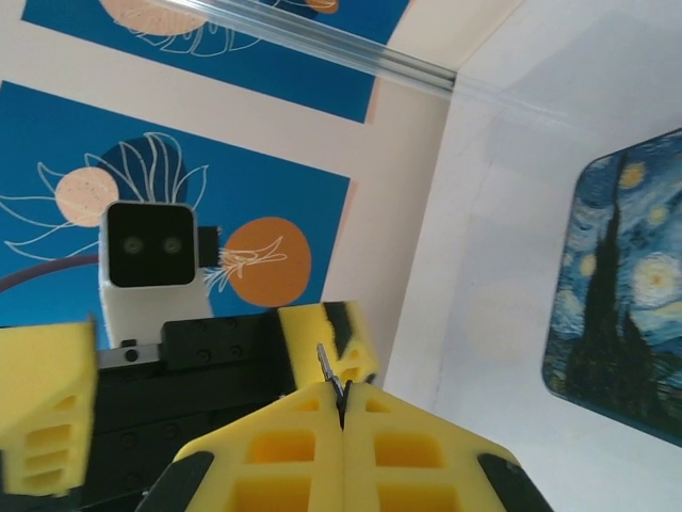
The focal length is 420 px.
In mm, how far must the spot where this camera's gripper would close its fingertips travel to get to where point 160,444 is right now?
113

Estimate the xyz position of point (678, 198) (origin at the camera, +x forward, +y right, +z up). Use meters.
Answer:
(0.171, 0.140, 0.024)

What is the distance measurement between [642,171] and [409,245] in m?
0.604

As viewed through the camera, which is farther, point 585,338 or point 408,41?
point 408,41

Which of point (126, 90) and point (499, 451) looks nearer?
point (499, 451)

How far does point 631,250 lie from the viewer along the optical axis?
188mm

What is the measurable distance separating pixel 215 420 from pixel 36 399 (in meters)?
0.093

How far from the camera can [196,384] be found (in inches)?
7.43

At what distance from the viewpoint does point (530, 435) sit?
1.077 ft

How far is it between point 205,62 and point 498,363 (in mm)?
696

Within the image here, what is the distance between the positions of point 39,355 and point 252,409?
0.106 meters

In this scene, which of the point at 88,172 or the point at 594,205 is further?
the point at 88,172

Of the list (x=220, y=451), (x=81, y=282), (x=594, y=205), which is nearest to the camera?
(x=220, y=451)

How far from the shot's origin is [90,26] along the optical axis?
28.45 inches

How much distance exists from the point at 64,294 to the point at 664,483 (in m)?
0.798

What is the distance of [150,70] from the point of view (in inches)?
28.99

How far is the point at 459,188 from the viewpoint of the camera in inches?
23.50

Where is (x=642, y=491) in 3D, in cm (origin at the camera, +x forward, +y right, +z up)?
(23.2, 16.9, -13.1)

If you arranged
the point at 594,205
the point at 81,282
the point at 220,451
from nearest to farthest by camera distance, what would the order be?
the point at 220,451
the point at 594,205
the point at 81,282

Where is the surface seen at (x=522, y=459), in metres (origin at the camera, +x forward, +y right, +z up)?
(0.330, 0.146, -0.161)

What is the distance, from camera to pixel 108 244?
193mm

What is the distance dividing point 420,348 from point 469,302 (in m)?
0.138

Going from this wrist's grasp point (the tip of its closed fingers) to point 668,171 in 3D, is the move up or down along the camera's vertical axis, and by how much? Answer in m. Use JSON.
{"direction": "up", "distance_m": 0.070}

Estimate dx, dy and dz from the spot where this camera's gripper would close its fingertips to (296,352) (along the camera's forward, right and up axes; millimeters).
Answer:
(95, -20, -10)

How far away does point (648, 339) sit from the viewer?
16.9 cm

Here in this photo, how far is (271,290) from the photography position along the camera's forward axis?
2.469 ft

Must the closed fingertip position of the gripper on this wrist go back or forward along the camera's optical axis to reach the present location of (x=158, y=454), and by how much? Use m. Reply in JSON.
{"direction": "forward", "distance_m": 0.072}
